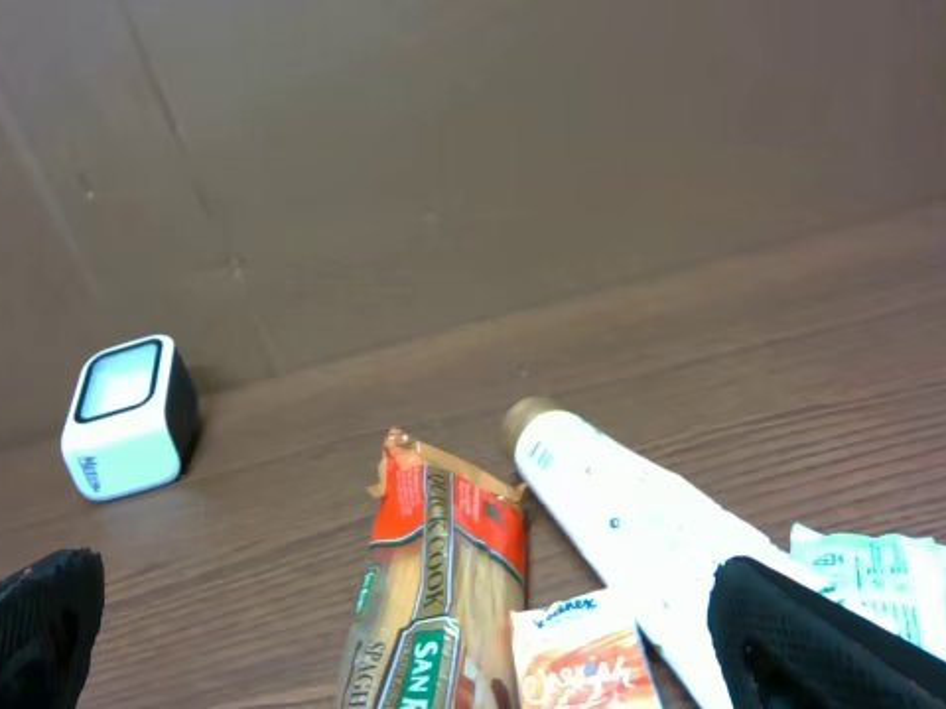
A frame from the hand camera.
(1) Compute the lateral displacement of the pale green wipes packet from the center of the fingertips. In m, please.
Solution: Maybe 0.204 meters to the right.
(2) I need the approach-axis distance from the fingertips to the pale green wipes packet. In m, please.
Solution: Around 0.110 meters forward.
